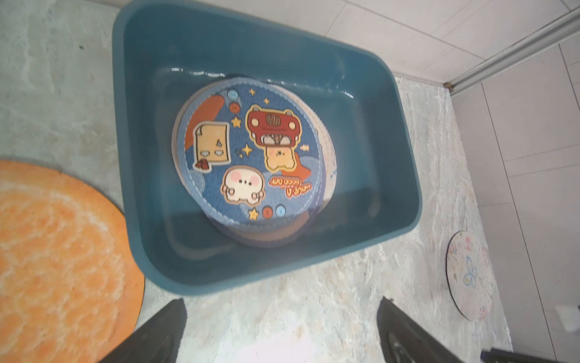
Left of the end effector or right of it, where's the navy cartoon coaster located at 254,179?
left
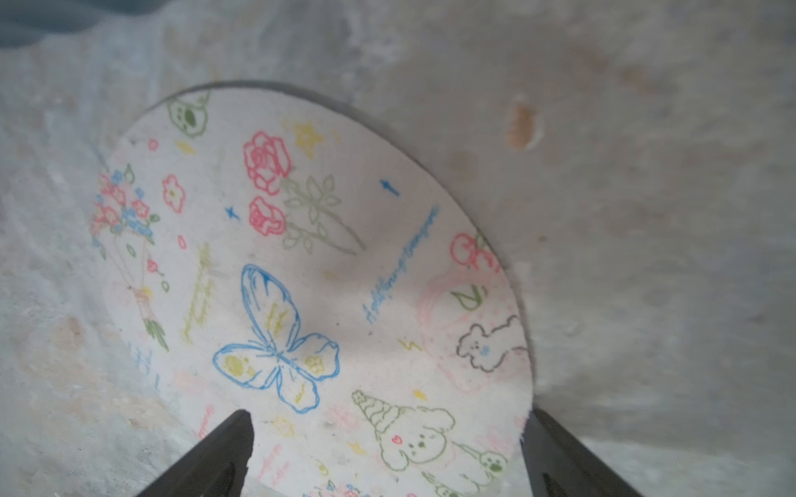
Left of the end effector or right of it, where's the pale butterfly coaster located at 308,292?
left
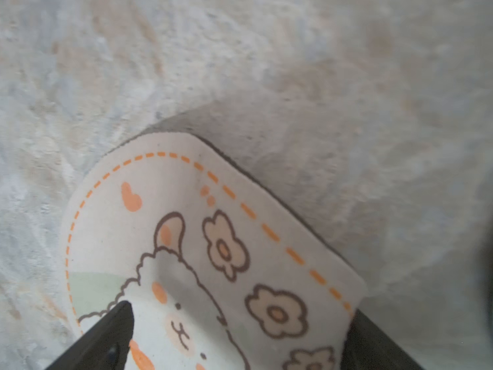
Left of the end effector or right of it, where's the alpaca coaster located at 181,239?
left
